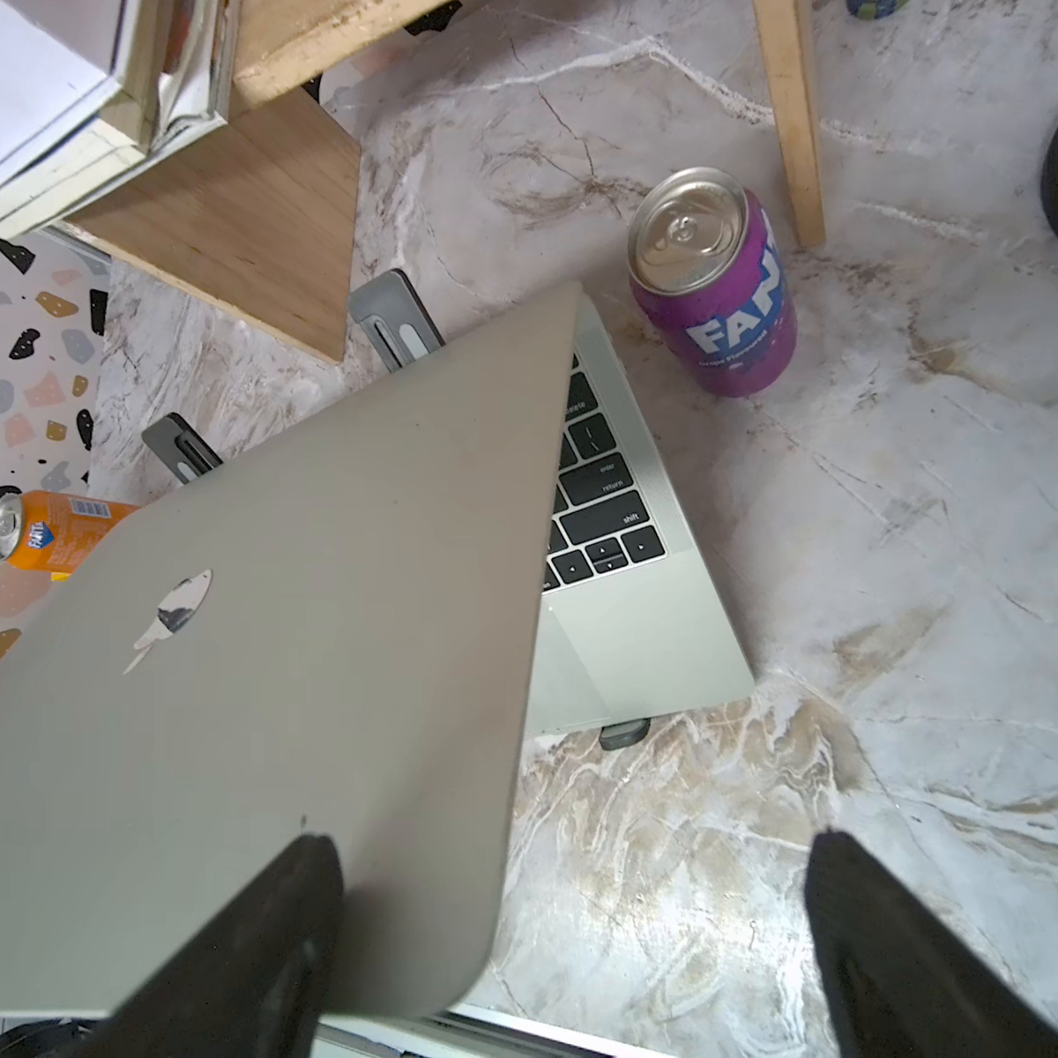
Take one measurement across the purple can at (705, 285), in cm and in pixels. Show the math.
Physical span ≈ 6.3 cm
Edges: (639, 304), (780, 264)
Apparent span = √((780 - 639)² + (304 - 264)²) = 147 px
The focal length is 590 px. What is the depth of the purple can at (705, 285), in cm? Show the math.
Distance from the camera = focal length × physical span / apparent span = 590 × 6.3 / 147 = 25.3 cm
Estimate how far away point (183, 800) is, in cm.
13.3
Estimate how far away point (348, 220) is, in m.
0.515
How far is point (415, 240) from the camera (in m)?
0.489
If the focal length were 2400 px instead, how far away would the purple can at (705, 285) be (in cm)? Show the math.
Distance from the camera = focal length × physical span / apparent span = 2400 × 6.3 / 147 = 102.9 cm
